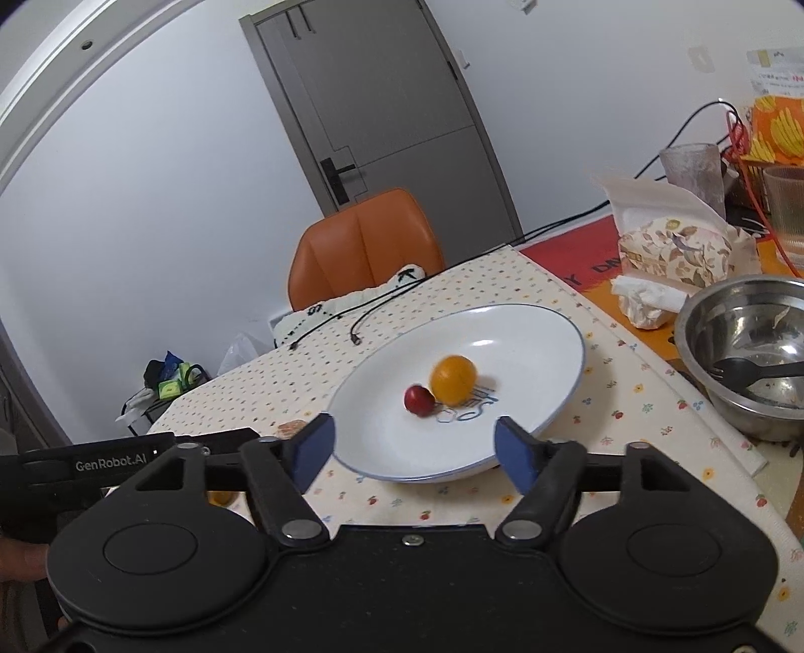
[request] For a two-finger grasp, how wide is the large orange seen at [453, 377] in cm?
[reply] 3.3
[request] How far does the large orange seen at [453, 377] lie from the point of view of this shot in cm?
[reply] 27.7
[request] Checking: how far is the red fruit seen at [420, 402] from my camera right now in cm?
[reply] 28.9
